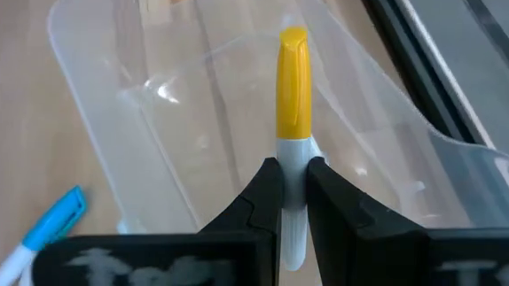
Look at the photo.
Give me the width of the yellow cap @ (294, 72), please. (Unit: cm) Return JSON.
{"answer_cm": 1}
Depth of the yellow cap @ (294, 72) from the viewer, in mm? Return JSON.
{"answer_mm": 95}
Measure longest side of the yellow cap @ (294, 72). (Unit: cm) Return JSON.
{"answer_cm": 4}
